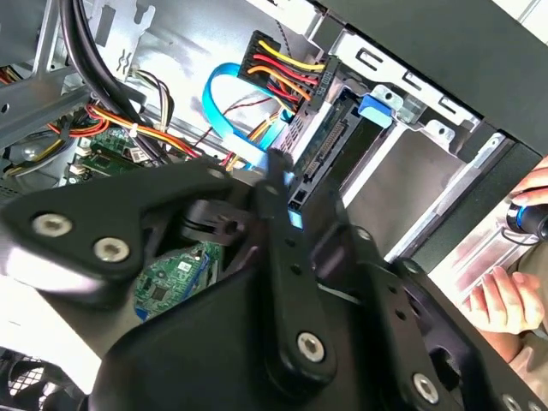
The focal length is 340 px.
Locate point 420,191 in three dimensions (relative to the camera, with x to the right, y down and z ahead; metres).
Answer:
(0.094, -0.008, 0.215)

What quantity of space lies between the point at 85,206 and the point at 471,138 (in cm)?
17.0

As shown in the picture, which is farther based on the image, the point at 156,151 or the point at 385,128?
the point at 156,151

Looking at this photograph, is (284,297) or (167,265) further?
(167,265)

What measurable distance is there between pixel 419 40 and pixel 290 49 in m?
0.175

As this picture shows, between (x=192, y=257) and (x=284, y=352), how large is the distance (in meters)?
0.340

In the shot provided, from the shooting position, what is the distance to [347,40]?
5.55 inches

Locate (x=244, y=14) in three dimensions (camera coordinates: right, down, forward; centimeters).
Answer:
(-2.4, -15.7, 28.0)

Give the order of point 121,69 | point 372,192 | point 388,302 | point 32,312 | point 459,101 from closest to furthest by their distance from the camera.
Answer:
point 32,312 → point 388,302 → point 459,101 → point 121,69 → point 372,192

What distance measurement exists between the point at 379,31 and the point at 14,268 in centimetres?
14.3

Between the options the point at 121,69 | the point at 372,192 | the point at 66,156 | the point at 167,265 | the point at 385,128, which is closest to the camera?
the point at 385,128

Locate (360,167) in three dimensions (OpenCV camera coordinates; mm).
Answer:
(49, -20, 189)

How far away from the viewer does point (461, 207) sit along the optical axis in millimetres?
179

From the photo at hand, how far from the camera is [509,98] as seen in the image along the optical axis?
0.152m

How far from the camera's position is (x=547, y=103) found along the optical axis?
0.503ft

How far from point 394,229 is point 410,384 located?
16.4 cm

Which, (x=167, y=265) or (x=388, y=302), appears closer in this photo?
(x=388, y=302)

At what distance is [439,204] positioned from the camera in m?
0.185

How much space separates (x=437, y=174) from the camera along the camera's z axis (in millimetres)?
204

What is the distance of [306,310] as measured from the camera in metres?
0.072

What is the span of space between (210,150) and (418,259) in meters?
0.222

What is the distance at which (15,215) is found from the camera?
0.063m

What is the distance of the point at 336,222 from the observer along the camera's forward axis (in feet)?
0.421
